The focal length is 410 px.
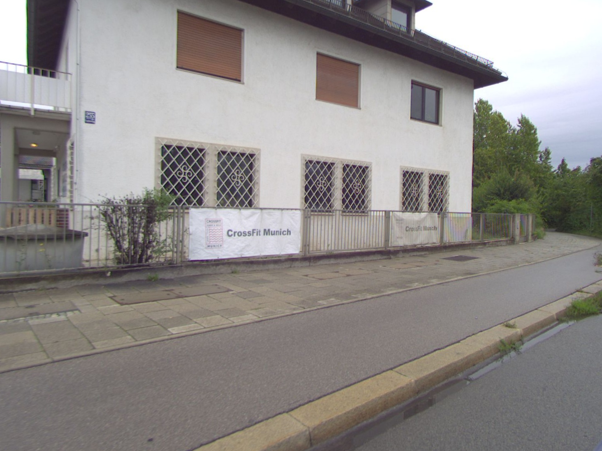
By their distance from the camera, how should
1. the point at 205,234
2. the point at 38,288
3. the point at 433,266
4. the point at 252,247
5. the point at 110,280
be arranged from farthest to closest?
the point at 433,266 → the point at 252,247 → the point at 205,234 → the point at 110,280 → the point at 38,288

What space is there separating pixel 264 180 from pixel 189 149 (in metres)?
2.20

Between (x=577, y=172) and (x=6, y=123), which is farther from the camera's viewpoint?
(x=577, y=172)

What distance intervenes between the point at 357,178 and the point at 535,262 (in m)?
5.39

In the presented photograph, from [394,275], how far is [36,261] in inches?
234

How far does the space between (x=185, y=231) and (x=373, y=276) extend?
3.58m

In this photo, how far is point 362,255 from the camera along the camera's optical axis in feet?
32.8

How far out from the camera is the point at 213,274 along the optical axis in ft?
24.1

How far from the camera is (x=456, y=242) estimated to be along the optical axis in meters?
15.9

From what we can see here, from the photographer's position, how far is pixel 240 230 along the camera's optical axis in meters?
7.78

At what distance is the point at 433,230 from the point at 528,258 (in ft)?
8.52

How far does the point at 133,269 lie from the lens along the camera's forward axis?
21.2ft

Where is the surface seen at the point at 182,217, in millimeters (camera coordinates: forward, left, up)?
(7033, 2033, 133)

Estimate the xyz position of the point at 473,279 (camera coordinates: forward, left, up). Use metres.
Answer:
(7.68, -3.24, -0.99)

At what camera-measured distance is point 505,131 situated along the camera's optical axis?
51.7 metres

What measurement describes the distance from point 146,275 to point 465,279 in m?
5.71

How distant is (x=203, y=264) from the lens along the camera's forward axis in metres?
7.30

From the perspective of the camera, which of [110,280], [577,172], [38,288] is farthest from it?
[577,172]

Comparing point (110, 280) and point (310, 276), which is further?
point (310, 276)

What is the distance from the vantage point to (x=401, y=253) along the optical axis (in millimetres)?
11067

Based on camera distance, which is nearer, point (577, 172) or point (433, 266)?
point (433, 266)

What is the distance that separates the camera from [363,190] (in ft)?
43.9

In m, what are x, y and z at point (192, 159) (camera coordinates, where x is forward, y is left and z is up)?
(10.21, 2.71, 1.59)
